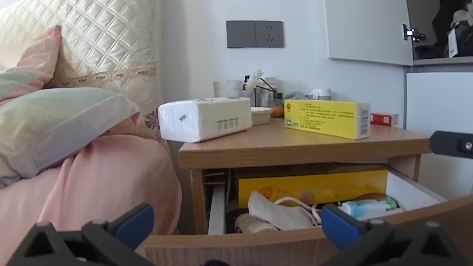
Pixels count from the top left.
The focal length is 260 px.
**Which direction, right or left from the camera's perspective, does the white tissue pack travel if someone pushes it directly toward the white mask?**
right

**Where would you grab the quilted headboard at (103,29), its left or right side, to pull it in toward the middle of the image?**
right

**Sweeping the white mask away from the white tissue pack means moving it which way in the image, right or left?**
right

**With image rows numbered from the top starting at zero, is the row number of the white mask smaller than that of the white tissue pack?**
no

